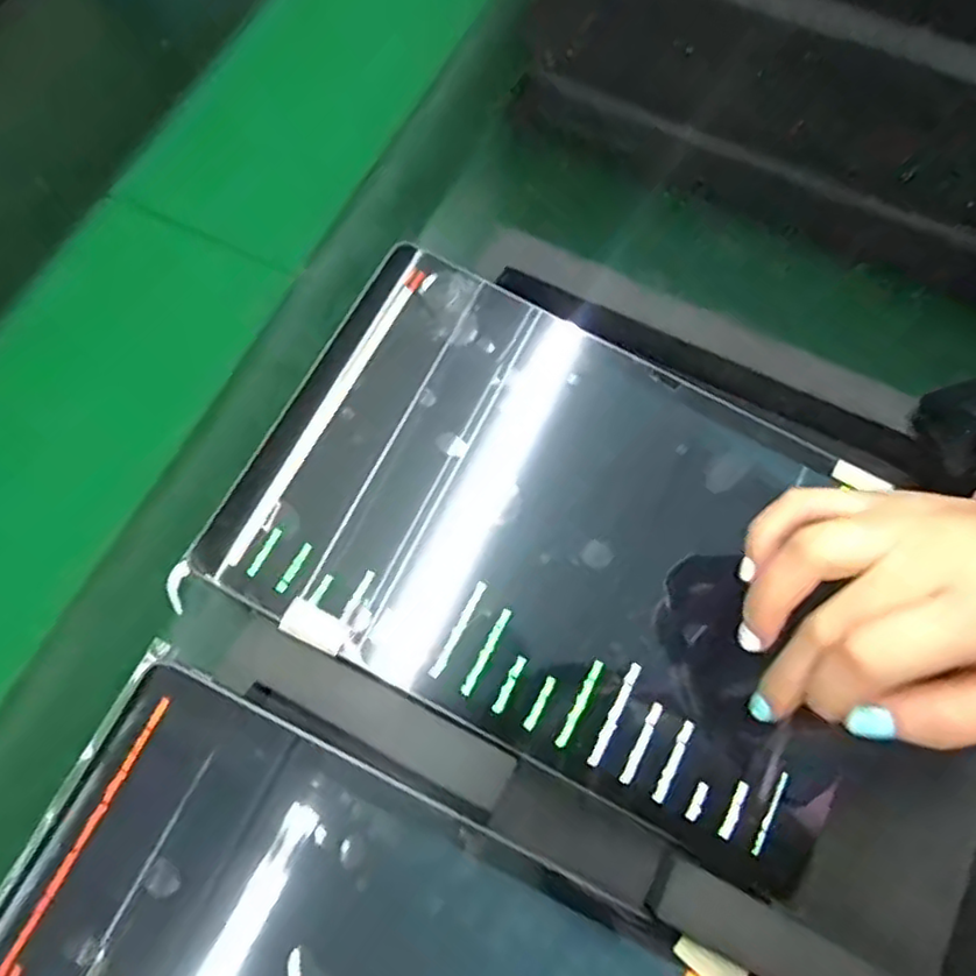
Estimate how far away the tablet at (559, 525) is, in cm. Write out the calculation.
Edge pixels: (252, 459), (835, 783)
Actual span ~ 26.6 cm
Span in the image = sqrt((835 - 252)**2 + (783 - 459)**2) = 667 px
Focal length ~ 750 px
Depth = focal length * actual span / span in the image = 750 * 26.6 / 667 = 29.9 cm
